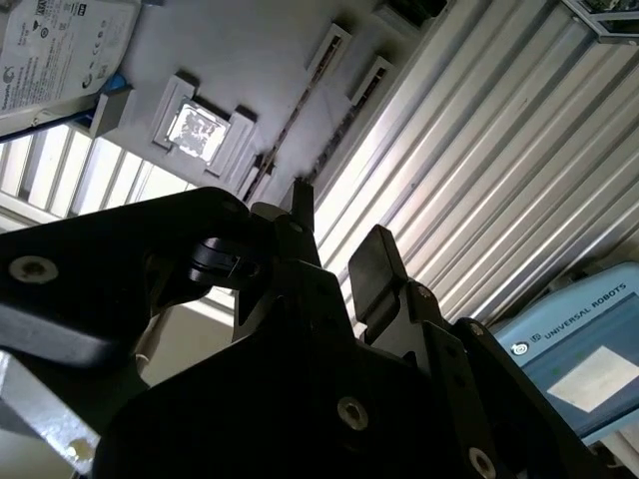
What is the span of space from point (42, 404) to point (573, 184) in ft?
1.253

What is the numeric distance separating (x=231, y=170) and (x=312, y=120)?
2.89 inches

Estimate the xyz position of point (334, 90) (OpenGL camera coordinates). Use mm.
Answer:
(12, 108, -286)

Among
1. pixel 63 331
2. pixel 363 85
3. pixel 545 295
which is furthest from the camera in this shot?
pixel 545 295

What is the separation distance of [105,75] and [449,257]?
30.9cm

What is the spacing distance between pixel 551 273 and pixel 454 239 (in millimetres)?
108

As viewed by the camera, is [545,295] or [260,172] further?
[545,295]

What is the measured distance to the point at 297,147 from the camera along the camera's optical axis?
305 millimetres

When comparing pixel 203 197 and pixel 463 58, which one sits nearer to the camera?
pixel 203 197

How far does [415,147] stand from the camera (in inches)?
12.34

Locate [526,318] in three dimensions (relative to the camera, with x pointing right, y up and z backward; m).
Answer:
(0.189, -0.073, -0.356)

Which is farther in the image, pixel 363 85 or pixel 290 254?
pixel 363 85

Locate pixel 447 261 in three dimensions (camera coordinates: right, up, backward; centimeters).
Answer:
(12.1, -2.2, -36.8)

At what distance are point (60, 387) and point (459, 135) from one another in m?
0.309

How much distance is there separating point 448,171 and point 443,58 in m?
0.087

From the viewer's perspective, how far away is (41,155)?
312 millimetres

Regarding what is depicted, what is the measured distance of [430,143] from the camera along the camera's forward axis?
1.025 ft

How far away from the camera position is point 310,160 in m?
0.311

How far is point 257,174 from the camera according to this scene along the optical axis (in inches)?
12.10

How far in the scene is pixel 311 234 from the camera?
117mm

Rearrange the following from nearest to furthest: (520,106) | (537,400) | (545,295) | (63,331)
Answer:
(63,331), (537,400), (520,106), (545,295)

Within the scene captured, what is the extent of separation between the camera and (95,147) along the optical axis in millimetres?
310

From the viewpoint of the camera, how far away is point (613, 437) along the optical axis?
0.502 meters
